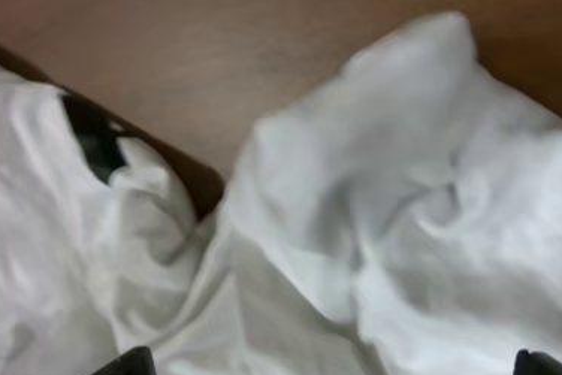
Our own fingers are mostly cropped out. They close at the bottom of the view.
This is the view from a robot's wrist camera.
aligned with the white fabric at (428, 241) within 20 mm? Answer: no
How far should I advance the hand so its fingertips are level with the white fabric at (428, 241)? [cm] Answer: about 8.4 cm
